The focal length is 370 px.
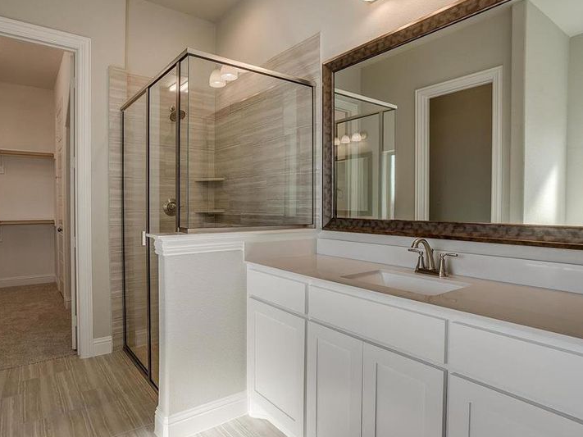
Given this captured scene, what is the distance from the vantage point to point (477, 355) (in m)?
1.04

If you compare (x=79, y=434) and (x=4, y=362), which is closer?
(x=79, y=434)

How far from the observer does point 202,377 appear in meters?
1.83

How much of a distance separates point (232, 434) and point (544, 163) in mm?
1782

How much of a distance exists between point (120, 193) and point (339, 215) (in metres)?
1.73

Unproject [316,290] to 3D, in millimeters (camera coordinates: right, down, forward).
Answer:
(98, 297, 1526)

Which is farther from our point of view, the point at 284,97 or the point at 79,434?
the point at 284,97

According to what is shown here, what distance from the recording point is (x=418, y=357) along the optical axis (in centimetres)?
118

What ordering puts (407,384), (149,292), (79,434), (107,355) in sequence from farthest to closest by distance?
(107,355) → (149,292) → (79,434) → (407,384)

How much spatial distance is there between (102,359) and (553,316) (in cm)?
275

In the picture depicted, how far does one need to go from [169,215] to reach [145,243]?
40 centimetres

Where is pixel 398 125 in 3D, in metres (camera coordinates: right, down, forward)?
(0.52, -0.45, 1.84)

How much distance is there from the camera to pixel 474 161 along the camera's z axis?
5.18 feet

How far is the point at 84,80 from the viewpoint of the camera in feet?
8.51

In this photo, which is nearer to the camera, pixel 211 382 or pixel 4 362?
pixel 211 382

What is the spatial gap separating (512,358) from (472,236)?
68 centimetres

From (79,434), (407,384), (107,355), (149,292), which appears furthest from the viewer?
(107,355)

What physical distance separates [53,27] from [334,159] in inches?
85.7

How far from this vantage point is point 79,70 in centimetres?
258

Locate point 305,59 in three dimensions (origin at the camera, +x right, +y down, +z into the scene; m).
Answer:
(0.08, -1.01, 2.36)

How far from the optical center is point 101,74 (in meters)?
2.67

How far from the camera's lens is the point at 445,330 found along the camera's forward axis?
1114 millimetres

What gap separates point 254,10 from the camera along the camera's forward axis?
282 centimetres
